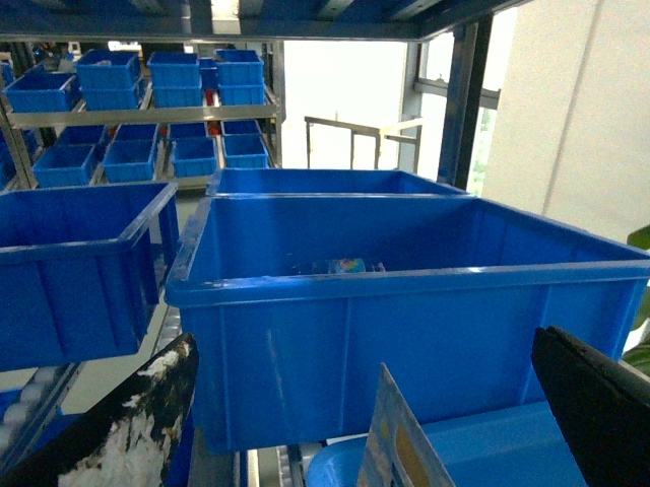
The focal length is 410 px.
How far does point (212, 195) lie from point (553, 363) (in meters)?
0.59

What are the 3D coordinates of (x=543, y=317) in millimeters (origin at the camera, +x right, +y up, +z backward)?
(199, -63, -388)

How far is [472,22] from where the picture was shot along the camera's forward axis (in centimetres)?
72.5

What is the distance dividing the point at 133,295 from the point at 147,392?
1.779ft

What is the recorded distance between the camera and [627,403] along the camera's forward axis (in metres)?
0.07

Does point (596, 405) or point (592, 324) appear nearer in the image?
point (596, 405)

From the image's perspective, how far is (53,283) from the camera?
1.634 ft

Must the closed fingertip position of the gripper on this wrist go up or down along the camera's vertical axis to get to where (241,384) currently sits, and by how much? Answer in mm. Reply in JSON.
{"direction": "down", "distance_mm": 88}

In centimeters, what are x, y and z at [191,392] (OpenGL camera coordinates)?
(-3.4, -3.3, -9.5)

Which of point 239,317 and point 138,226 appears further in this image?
point 138,226

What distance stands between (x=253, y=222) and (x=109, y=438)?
0.58m

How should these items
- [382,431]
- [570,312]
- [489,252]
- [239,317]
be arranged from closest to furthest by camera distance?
[382,431]
[239,317]
[570,312]
[489,252]

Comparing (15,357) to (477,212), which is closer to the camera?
(15,357)

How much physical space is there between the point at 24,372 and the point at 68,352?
0.196ft

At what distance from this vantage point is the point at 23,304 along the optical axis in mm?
499

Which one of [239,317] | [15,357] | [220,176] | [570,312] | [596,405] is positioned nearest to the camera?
[596,405]

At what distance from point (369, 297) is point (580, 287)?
8.47 inches

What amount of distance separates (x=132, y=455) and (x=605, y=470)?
0.09 metres

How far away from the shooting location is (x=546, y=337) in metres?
0.10

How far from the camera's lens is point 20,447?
1.450ft

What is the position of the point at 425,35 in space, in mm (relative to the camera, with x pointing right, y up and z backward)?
(183, 441, -829)

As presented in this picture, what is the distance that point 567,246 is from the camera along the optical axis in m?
0.52

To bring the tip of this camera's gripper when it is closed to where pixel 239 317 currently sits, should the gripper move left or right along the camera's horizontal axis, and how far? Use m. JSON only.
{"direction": "left", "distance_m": 0.082}

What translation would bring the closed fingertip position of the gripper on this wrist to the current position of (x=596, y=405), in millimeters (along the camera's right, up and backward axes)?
(43, -8, 20)

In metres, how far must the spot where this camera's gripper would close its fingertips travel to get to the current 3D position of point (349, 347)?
0.25

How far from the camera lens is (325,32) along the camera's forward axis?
81.2 centimetres

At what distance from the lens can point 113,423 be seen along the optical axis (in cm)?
6.8
